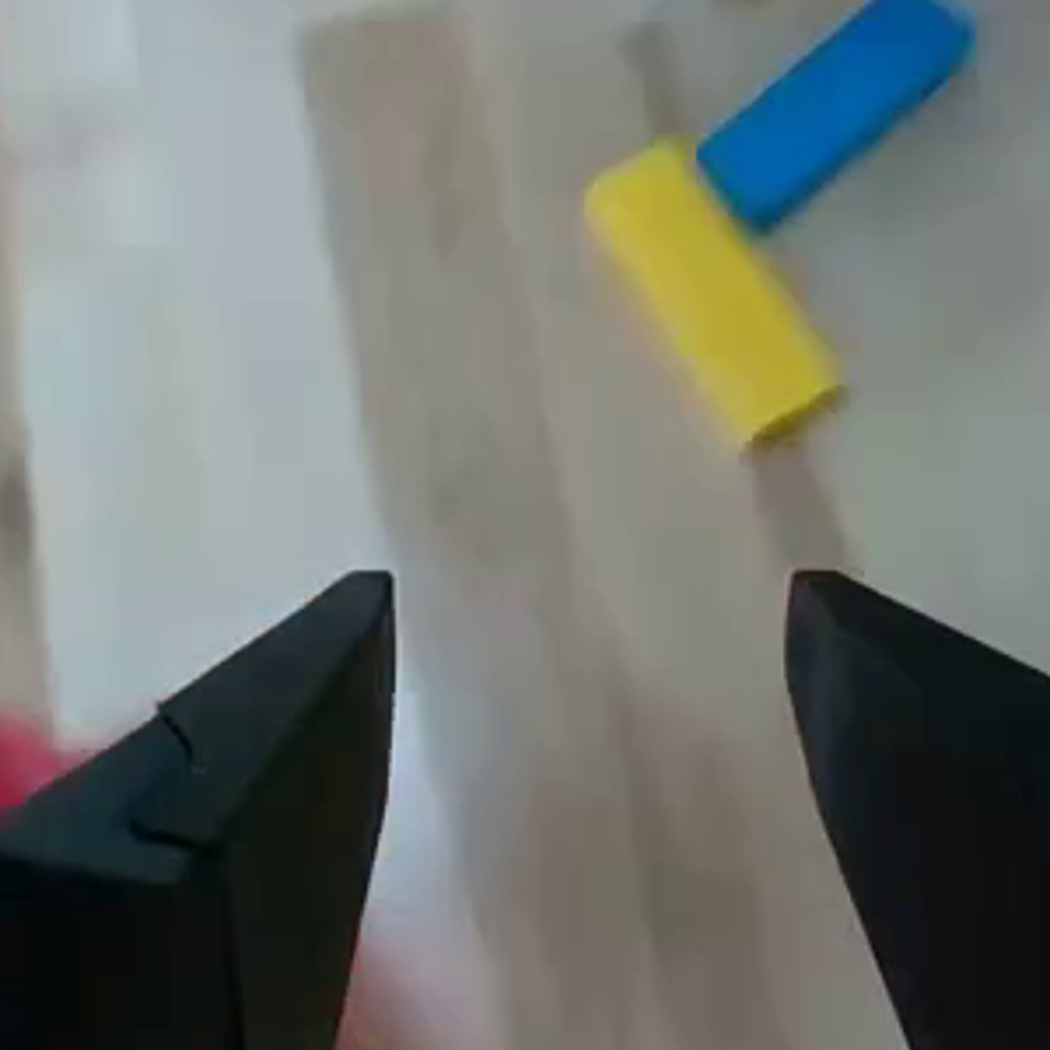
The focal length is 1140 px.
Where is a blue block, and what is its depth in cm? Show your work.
Pixel: (897, 47)
Endpoints: (724, 196), (951, 3)
Span in the image = sqrt((951 - 724)^2 + (196 - 3)^2) = 298 px
Physical span: about 7.7 cm
Distance from the camera = focal length * physical span / span in the image = 1140 * 7.7 / 298 = 29.5 cm
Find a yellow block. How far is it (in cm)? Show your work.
Pixel: (719, 299)
Endpoints: (624, 164), (798, 418)
Span in the image = sqrt((798 - 624)^2 + (418 - 164)^2) = 308 px
Physical span: about 7.5 cm
Distance from the camera = focal length * physical span / span in the image = 1140 * 7.5 / 308 = 27.8 cm
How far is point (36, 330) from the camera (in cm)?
30.1
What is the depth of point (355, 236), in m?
0.299
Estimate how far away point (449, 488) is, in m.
0.279
